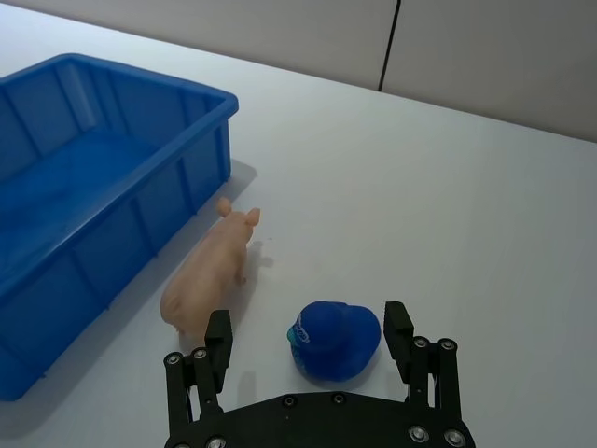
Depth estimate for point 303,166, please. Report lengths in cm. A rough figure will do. Close to 35 centimeters.
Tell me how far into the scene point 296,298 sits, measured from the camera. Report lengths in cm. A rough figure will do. The depth is 24 centimeters.
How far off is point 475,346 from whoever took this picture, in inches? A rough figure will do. Depth: 9 inches.
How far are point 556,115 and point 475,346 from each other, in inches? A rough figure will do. They're about 13 inches apart.
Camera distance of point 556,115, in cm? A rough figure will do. I'd estimate 41 centimeters.
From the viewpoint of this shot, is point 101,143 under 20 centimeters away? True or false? false
